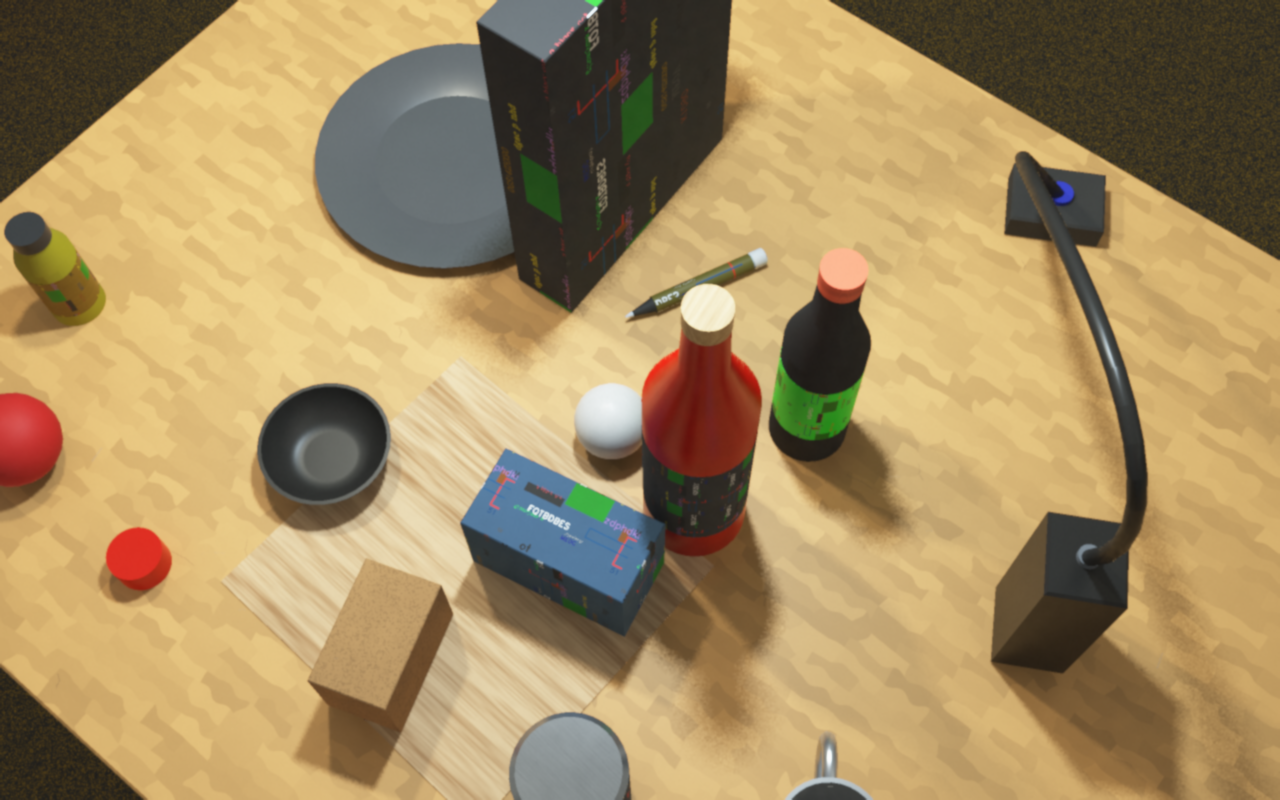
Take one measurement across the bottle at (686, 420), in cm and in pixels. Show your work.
Real span ≈ 7.2 cm
Opposite edges: (642, 420), (759, 420)
Apparent span = 759 - 642 = 117 px
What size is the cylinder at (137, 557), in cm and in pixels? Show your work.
Real span ≈ 4.6 cm
Opposite edges: (116, 536), (161, 581)
Apparent span = sqrt((161 - 116)^2 + (581 - 536)^2) = 64 px
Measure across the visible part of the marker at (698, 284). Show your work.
Real span ≈ 12.5 cm
Opposite edges: (625, 316), (765, 255)
Apparent span = sqrt((765 - 625)^2 + (316 - 255)^2) = 153 px
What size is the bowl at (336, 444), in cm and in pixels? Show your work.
Real span ≈ 9.8 cm
Opposite edges: (257, 444), (390, 444)
Apparent span = 390 - 257 = 133 px
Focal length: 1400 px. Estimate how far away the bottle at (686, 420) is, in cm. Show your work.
Distance from the camera = focal length * real span / apparent span = 1400 * 7.2 / 117 = 86.2 cm
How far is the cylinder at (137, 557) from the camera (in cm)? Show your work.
Distance from the camera = focal length * real span / apparent span = 1400 * 4.6 / 64 = 100.6 cm
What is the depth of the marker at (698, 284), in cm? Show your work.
Distance from the camera = focal length * real span / apparent span = 1400 * 12.5 / 153 = 114.4 cm
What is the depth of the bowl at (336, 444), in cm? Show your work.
Distance from the camera = focal length * real span / apparent span = 1400 * 9.8 / 133 = 103.2 cm
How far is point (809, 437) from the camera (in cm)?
102.4
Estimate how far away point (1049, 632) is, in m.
0.916
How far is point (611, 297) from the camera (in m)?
1.128
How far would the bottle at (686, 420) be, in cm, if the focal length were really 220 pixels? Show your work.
Distance from the camera = focal length * real span / apparent span = 220 * 7.2 / 117 = 13.5 cm
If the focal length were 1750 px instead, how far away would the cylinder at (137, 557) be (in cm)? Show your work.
Distance from the camera = focal length * real span / apparent span = 1750 * 4.6 / 64 = 125.8 cm
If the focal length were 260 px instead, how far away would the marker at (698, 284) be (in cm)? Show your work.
Distance from the camera = focal length * real span / apparent span = 260 * 12.5 / 153 = 21.2 cm
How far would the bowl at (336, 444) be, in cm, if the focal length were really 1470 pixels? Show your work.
Distance from the camera = focal length * real span / apparent span = 1470 * 9.8 / 133 = 108.3 cm
